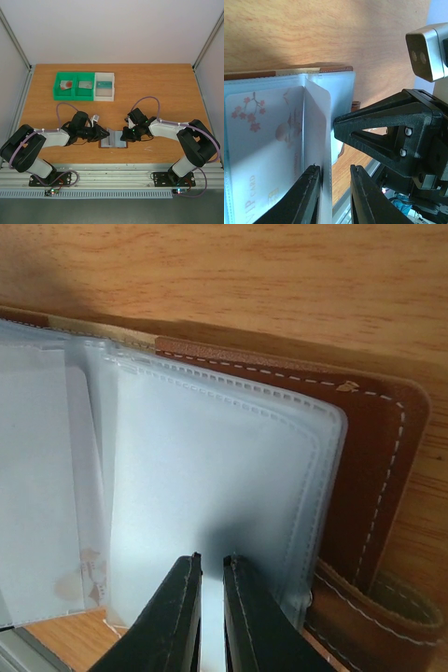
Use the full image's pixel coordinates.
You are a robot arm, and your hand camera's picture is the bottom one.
How far do I shift left or right to line up with the leather seen at [372, 457]?
Answer:
Right 30 millimetres.
